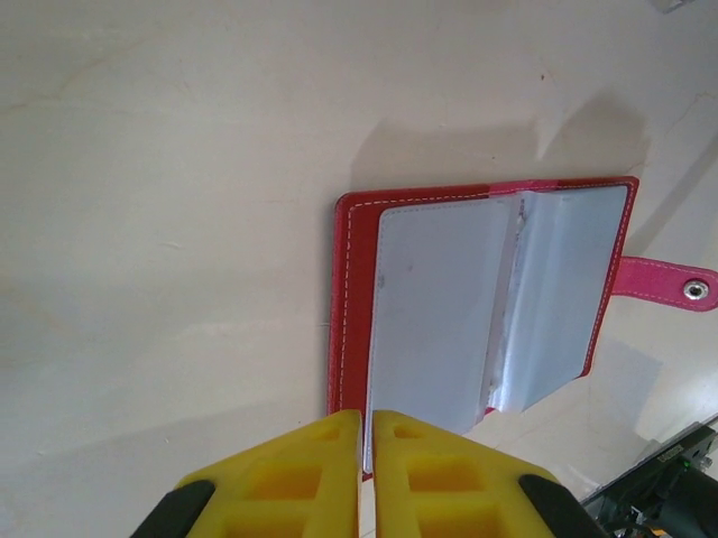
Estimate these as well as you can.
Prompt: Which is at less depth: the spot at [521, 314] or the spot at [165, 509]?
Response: The spot at [165, 509] is in front.

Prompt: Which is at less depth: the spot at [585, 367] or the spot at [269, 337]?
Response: The spot at [269, 337] is in front.

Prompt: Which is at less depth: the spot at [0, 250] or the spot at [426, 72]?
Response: The spot at [0, 250] is in front.

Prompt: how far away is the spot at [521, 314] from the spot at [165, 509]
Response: Roughly 14.7cm in a straight line.

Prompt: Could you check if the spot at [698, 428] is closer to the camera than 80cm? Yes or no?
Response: Yes.

